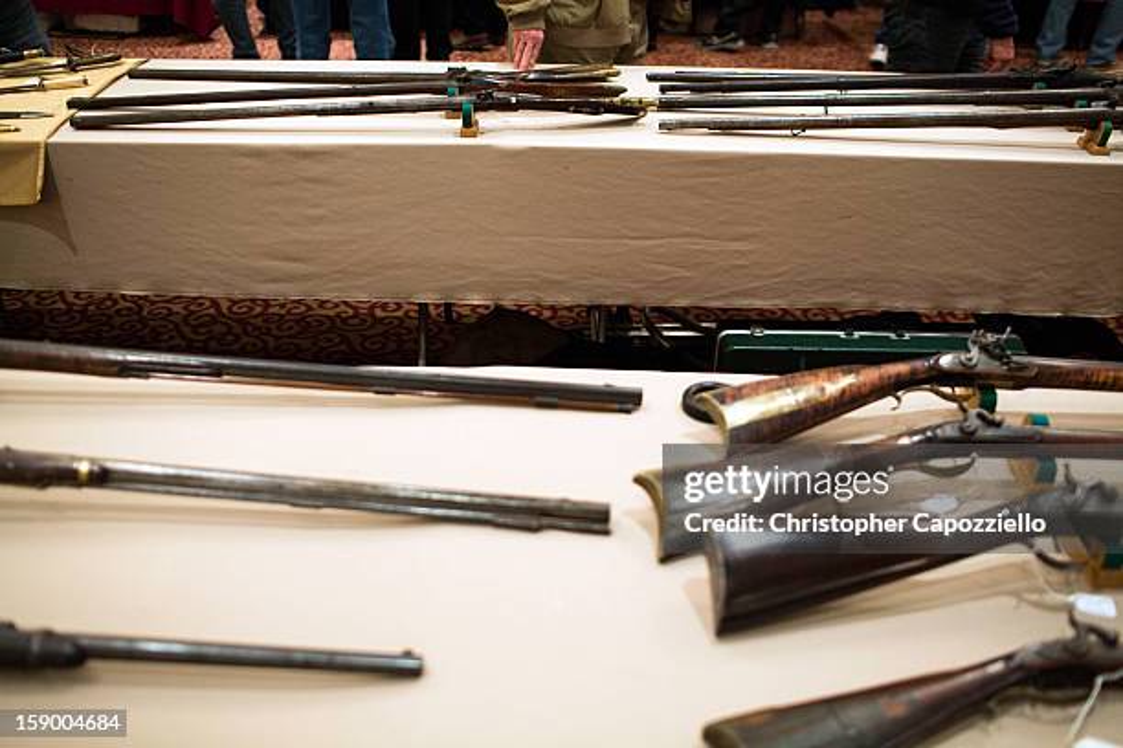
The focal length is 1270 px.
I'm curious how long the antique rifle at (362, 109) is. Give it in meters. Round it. Measured end to end, the antique rifle at (362, 109) is approximately 1.2 meters.
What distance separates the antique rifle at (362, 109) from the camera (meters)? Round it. The antique rifle at (362, 109) has a depth from the camera of 2.6 meters.
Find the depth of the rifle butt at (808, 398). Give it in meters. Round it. The rifle butt at (808, 398) has a depth from the camera of 1.8 meters.
